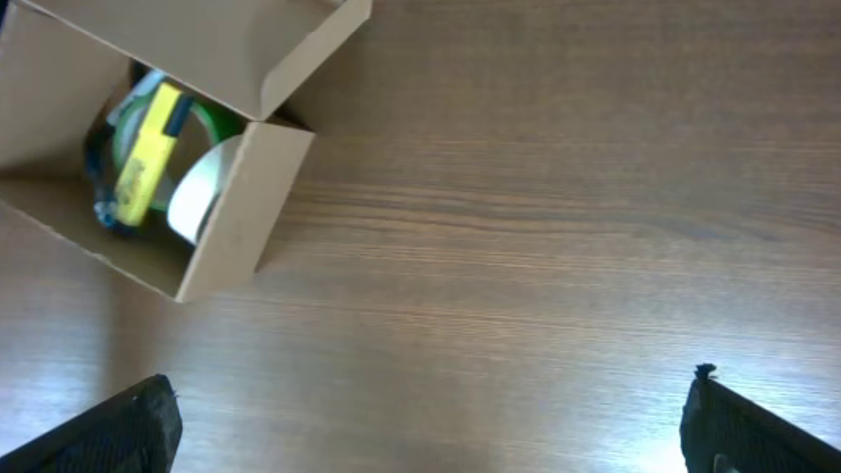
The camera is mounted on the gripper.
Q: The cardboard at pixel 230,7 right of the gripper? Return a boolean.
A: false
Q: How far does the hand need to go straight ahead to be even with the cardboard at pixel 230,7 in metres? Just the number.
A: 0.328
Q: From the camera's perspective on the wrist, up or down to point at the cardboard at pixel 230,7?
A: up
